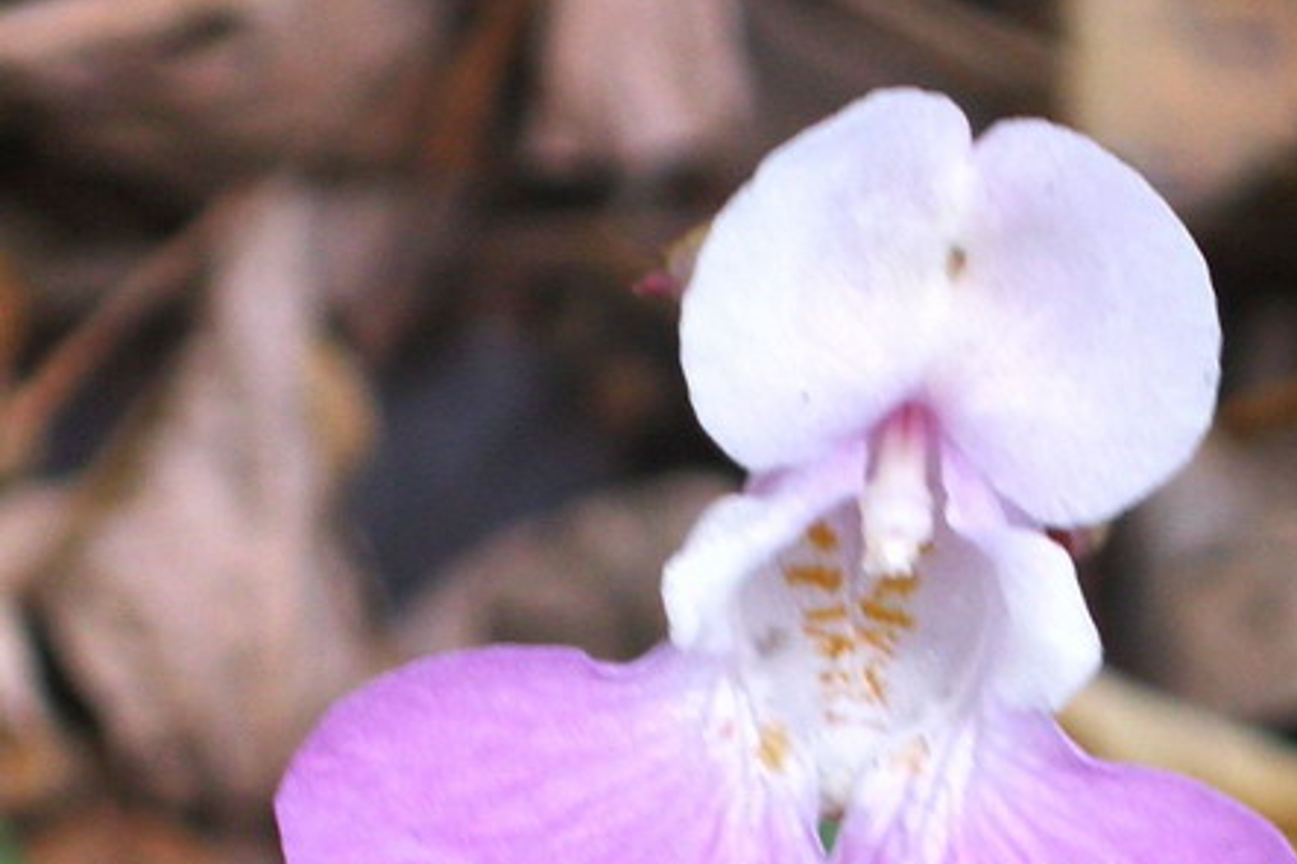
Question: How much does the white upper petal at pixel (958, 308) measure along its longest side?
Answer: Maybe 15 mm.

